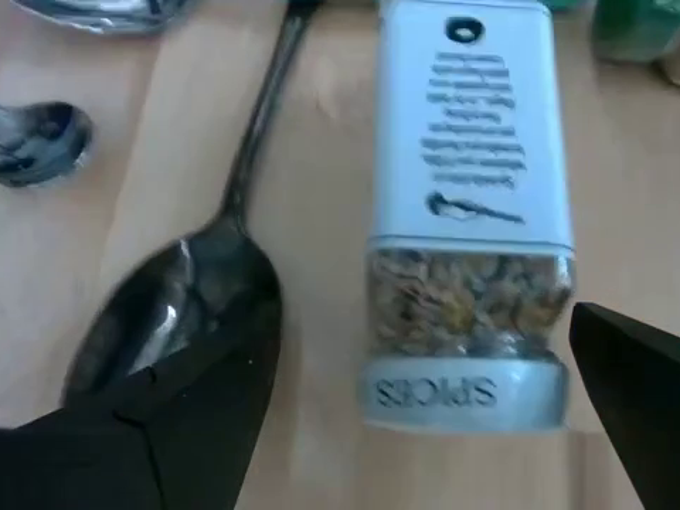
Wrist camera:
Q: Reading this photo left to right like a line of text, which comes first, the everything-bagel sesame spice jar at (466, 213) or the dark spoon at (176, 312)?
A: the dark spoon
Q: If you pull the dark spoon at (176, 312) toward the centre of the photo, on which side of it are you, left or right?
A: right
Q: Cropping slivers off the image's upper edge, which object is lost sooner, the everything-bagel sesame spice jar at (466, 213) or the dark spoon at (176, 312)?
A: the everything-bagel sesame spice jar
